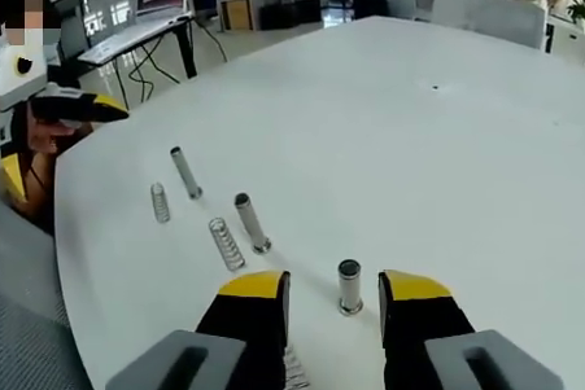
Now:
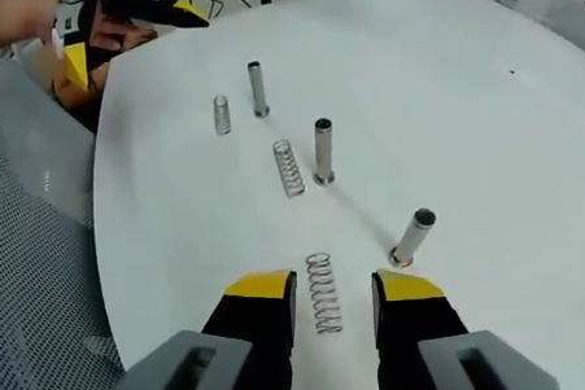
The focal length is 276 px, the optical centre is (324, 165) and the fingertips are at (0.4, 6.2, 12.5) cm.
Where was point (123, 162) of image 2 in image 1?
[81, 263]
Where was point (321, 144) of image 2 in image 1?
[246, 218]
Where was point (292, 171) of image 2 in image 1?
[230, 247]
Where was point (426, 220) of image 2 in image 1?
[351, 271]
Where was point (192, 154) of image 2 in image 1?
[139, 247]
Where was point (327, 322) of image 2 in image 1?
[292, 380]
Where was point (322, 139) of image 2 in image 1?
[245, 213]
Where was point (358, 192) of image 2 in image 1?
[294, 253]
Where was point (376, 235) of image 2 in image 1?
[321, 289]
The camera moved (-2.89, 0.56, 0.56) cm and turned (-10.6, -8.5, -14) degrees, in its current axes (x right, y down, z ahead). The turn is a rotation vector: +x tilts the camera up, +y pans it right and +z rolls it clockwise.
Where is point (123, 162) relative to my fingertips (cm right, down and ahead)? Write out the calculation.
Same point in image 1: (81, 263)
Lens distortion: too large to triangulate
Estimated depth ≈ 23.5 cm
Right of the camera ≈ -21.2 cm
Down from the camera ≈ -0.2 cm
Offset = (right, down, depth) − fingertips = (-21.2, -0.2, 23.5) − (0.4, 6.2, 12.5) = (-21.6, -6.4, 11.0) cm
Would closing now pinch that exact spot? no
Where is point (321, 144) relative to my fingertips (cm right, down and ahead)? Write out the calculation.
Same point in image 1: (246, 218)
Lens distortion: too large to triangulate
Estimated depth ≈ 19.2 cm
Right of the camera = (x − centre x) × depth ÷ focal length = (321 − 324) × 19.2 ÷ 276 = -0.2 cm
Down from the camera = (y − centre y) × depth ÷ focal length = (144 − 165) × 19.2 ÷ 276 = -1.5 cm
Offset = (right, down, depth) − fingertips = (-0.2, -1.5, 19.2) − (0.4, 6.2, 12.5) = (-0.6, -7.7, 6.7) cm
Would closing now pinch that exact spot? no
